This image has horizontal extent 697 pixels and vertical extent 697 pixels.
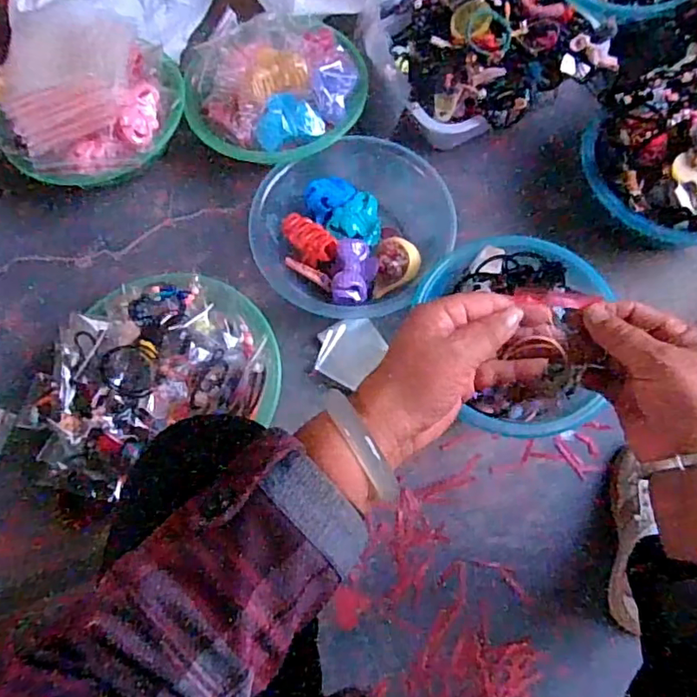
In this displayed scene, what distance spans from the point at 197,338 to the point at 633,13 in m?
0.71

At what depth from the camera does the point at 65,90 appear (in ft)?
2.11

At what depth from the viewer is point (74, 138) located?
666mm

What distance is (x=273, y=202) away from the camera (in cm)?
67.1

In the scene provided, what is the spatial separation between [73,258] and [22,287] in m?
0.07

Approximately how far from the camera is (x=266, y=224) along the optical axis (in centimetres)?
66.6

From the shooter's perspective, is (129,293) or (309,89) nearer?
(129,293)

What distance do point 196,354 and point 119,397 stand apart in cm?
8.5

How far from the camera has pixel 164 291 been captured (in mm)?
589

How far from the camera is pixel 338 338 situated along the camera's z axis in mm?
656

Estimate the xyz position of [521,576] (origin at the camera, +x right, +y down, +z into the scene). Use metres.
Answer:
(0.237, 0.311, 0.755)

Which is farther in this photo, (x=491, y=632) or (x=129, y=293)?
(x=491, y=632)

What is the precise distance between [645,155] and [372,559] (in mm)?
622

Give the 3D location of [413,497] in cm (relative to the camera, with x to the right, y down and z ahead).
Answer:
(9.2, 21.1, 78.4)

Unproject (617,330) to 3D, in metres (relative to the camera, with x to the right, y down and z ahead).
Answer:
(0.164, -0.011, 0.334)

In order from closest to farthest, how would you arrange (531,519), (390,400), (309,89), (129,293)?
1. (390,400)
2. (129,293)
3. (309,89)
4. (531,519)

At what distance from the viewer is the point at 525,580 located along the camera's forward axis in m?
0.75

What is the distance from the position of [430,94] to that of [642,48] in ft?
0.97

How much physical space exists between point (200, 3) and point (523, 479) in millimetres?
893

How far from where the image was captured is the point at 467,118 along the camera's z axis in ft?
2.24

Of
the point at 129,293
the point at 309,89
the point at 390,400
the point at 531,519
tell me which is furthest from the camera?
the point at 531,519

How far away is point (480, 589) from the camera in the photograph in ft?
2.46

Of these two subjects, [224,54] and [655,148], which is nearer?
[655,148]
